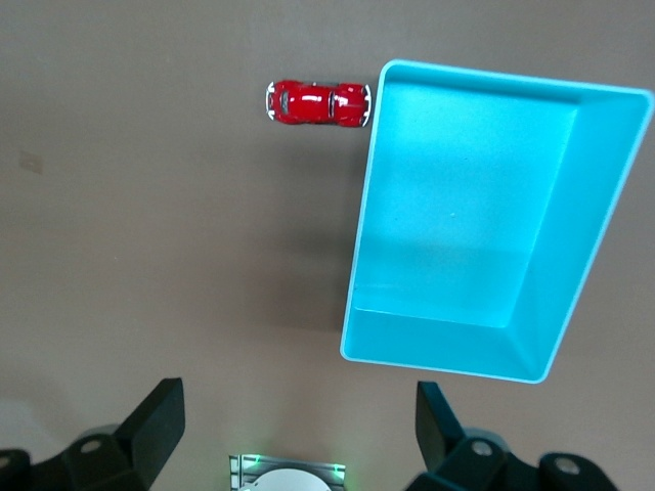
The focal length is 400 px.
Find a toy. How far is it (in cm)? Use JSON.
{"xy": [318, 102], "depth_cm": 41.9}
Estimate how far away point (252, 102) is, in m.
0.457
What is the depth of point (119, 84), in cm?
45.6
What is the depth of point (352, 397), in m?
0.608
